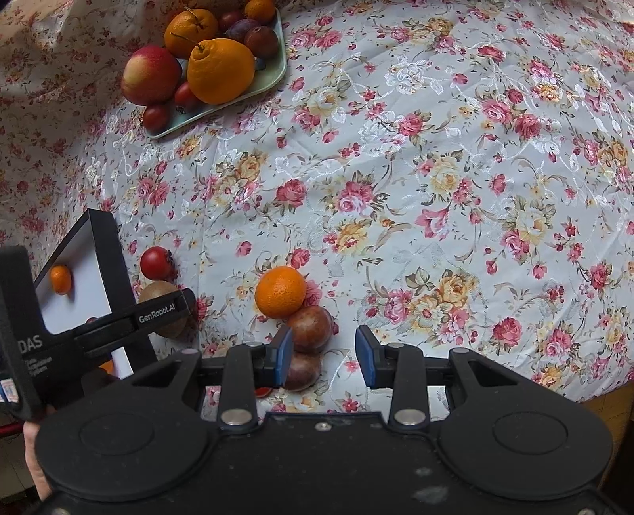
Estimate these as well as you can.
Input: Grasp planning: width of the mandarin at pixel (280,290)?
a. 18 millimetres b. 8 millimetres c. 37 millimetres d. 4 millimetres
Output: c
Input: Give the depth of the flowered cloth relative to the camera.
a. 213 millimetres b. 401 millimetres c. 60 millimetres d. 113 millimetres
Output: a
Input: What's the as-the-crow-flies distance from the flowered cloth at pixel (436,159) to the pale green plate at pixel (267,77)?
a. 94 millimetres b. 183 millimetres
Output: b
